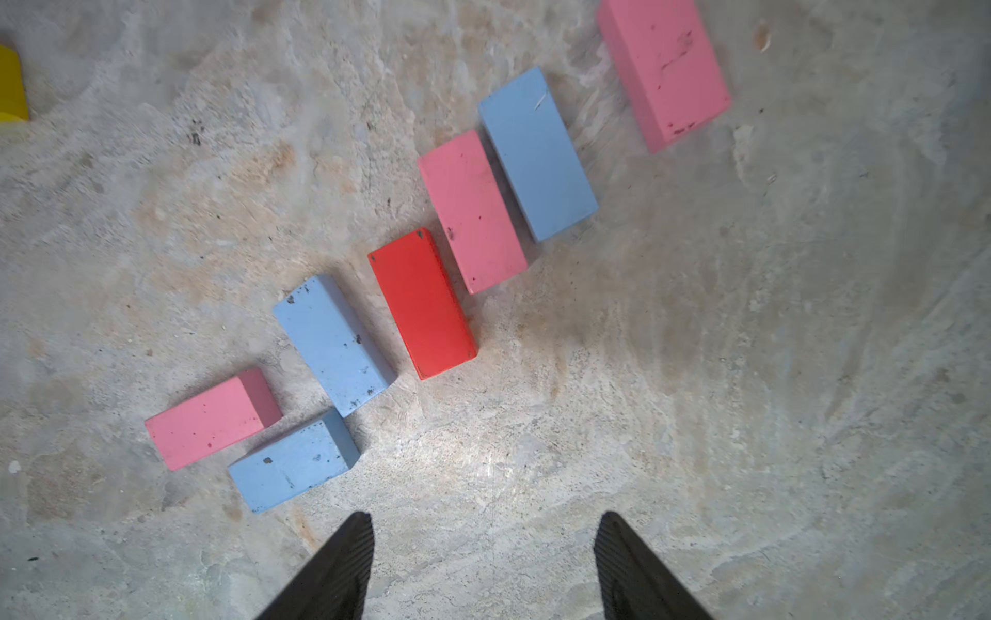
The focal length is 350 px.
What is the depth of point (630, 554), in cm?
7.5
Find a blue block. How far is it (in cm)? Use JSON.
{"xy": [524, 125], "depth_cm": 14.6}
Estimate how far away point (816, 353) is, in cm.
16.4
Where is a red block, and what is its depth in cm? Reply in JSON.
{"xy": [408, 267], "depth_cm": 16.0}
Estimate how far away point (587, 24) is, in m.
0.15
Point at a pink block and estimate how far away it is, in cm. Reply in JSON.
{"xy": [456, 171], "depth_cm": 15.1}
